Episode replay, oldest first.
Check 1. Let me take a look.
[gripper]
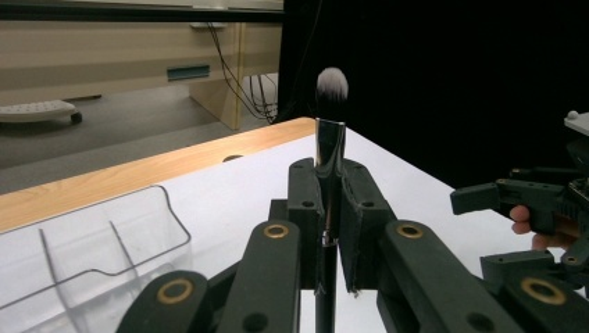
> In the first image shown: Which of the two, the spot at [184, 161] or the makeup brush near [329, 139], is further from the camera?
The spot at [184, 161]
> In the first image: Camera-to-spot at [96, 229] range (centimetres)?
23.4cm
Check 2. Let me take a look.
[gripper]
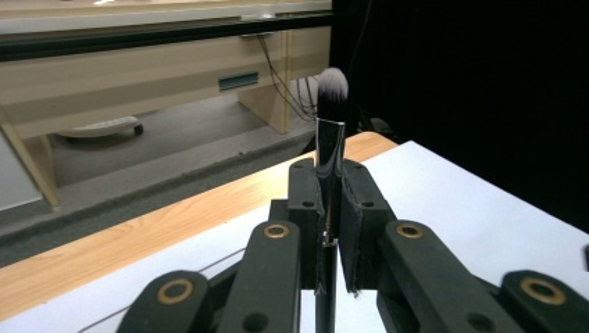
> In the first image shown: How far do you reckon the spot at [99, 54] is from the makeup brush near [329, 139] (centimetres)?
143.4cm
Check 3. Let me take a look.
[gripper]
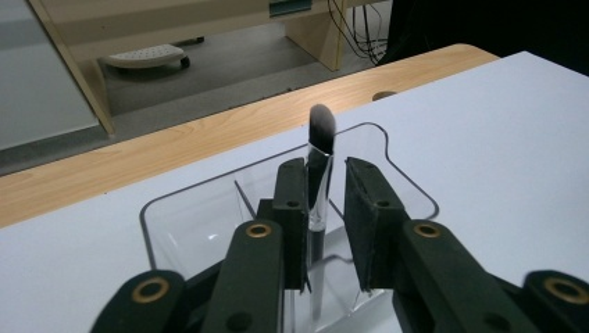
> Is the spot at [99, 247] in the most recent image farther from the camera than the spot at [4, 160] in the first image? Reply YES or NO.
NO
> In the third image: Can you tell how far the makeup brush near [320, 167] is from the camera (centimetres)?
9.6cm
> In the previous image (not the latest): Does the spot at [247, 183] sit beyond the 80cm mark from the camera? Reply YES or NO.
NO
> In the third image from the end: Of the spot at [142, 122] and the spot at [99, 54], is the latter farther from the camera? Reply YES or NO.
NO
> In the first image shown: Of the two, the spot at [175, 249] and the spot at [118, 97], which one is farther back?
The spot at [118, 97]
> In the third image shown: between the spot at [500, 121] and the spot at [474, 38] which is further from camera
The spot at [474, 38]
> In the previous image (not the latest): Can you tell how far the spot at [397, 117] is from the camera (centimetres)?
154.9cm
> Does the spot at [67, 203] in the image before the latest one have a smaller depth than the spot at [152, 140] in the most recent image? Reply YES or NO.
NO
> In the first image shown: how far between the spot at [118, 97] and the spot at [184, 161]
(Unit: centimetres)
184.3cm
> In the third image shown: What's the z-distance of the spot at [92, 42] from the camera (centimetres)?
108.8cm
